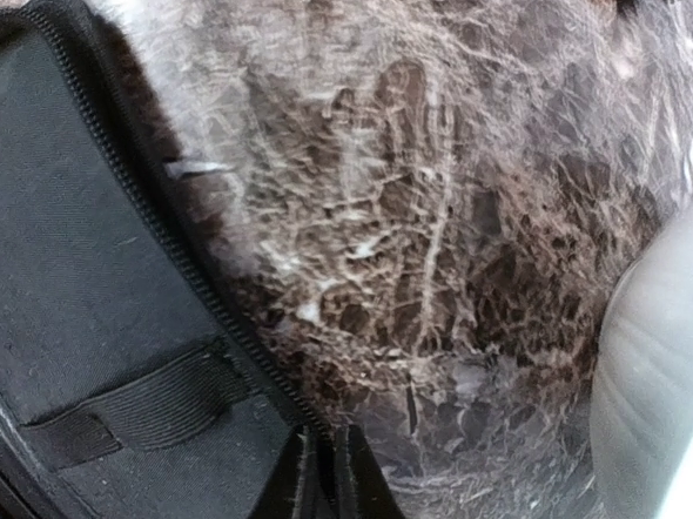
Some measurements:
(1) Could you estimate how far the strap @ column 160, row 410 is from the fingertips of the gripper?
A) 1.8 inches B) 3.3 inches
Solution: A
